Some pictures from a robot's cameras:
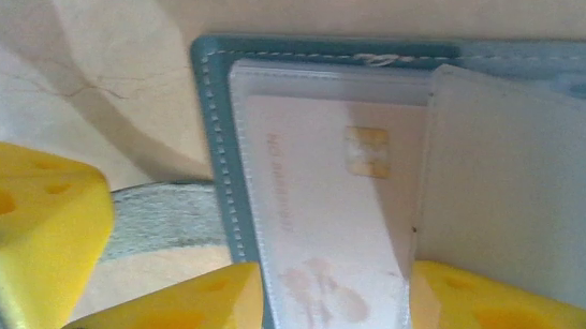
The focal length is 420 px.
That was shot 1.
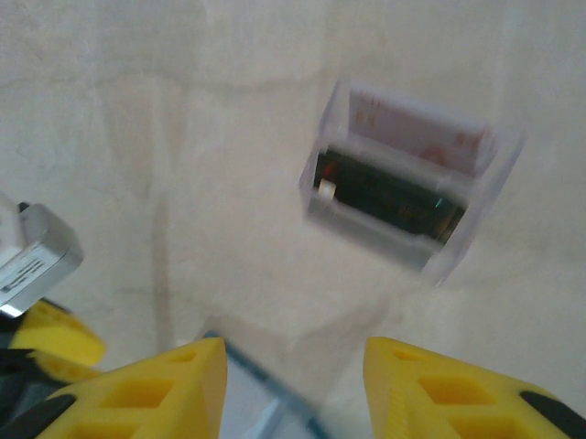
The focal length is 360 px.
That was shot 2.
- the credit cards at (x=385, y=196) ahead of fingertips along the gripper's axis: 12.5 cm.
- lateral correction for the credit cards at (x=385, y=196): Right 5.4 cm.
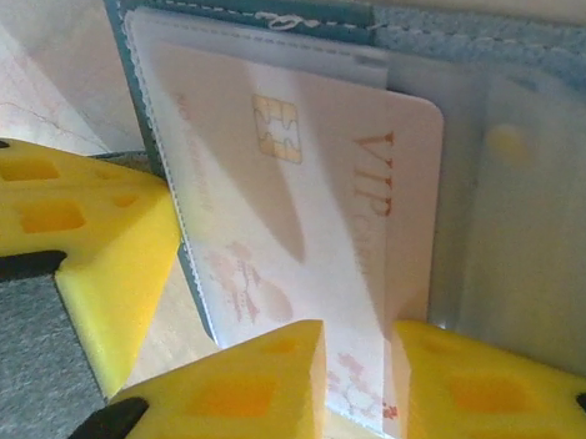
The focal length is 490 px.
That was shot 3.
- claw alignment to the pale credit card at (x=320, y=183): Left 0.7 cm, then up 3.2 cm.
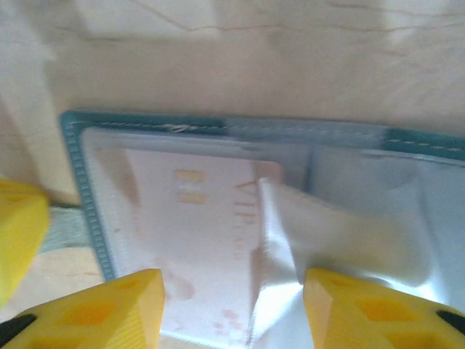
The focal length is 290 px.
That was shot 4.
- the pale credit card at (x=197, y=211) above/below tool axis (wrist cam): Up 1.8 cm.
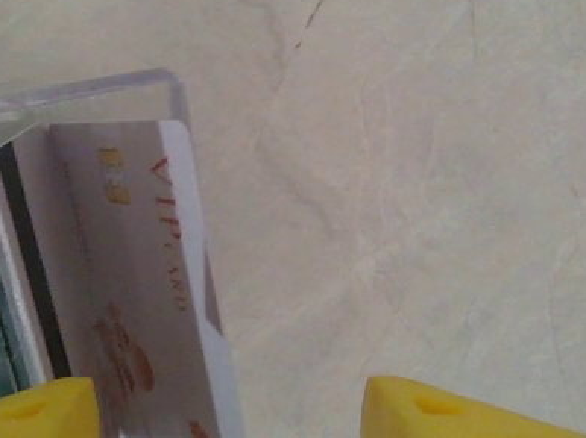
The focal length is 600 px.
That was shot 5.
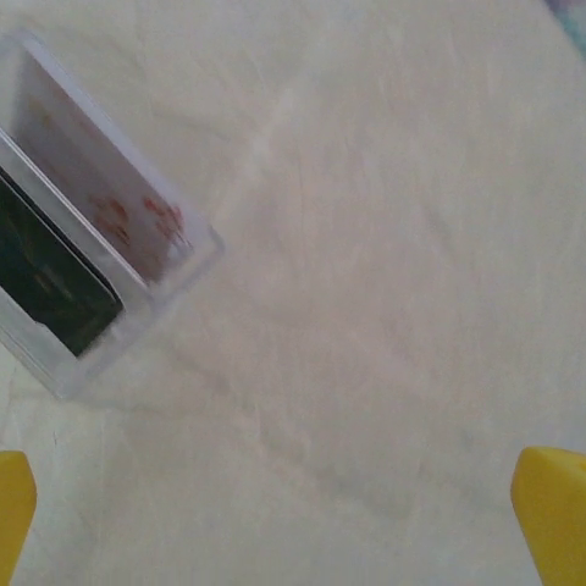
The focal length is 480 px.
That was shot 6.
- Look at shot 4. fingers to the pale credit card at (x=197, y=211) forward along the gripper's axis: 1.5 cm.
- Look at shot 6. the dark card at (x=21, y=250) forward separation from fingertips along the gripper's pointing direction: 9.2 cm.
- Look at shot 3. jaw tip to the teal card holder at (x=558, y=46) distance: 6.4 cm.
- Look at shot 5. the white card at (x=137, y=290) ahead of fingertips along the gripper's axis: 3.5 cm.
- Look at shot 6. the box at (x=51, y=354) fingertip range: 15.0 cm.
